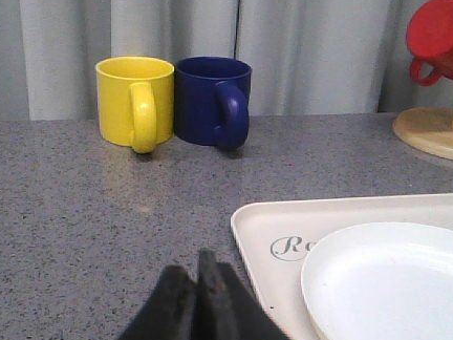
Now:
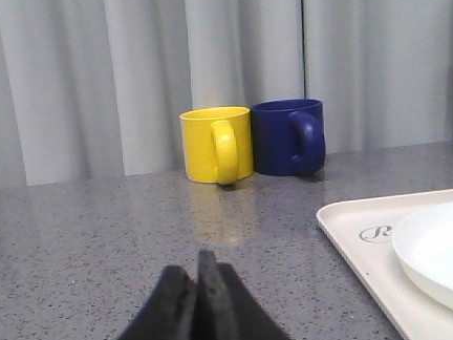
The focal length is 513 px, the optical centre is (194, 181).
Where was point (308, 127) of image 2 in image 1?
[233, 102]
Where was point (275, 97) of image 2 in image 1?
[203, 51]
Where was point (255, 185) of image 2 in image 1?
[172, 155]
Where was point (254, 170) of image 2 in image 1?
[173, 133]
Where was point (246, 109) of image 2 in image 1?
[171, 67]
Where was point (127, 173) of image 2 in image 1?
[33, 117]
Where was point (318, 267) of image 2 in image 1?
hidden
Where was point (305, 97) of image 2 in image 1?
[235, 55]
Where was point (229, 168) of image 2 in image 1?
[145, 138]
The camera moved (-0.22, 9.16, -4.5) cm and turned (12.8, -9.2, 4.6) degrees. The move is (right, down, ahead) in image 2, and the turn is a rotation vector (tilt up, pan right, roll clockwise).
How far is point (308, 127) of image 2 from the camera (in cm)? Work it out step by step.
Match in image 1: (233, 102)
Lens distortion: small
Corrected for the turn = (233, 102) rotated by (-12.8, 9.2, -4.6) degrees = (315, 211)
Disparity in y = 211 − 127 = 84 px
Pixels from centre = 211 − 181 = 30 px
Depth = (focal length × move down − pixels from centre × move ahead) ÷ disparity = (513 × 9.16 − 30 × (-4.5)) ÷ 84 = (4699.08 − (-135)) ÷ 84 = 4834.08 ÷ 84 = 57.5 cm
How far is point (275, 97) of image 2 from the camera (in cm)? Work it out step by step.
Match in image 1: (203, 51)
Lens distortion: small
Corrected for the turn = (203, 51) rotated by (-12.8, 9.2, -4.6) degrees = (279, 164)
Disparity in y = 164 − 97 = 67 px
Pixels from centre = 164 − 181 = -17 px
Depth = (focal length × move down − pixels from centre × move ahead) ÷ disparity = (513 × 9.16 − (-17) × (-4.5)) ÷ 67 = (4699.08 − 76.5) ÷ 67 = 4622.58 ÷ 67 = 69.0 cm
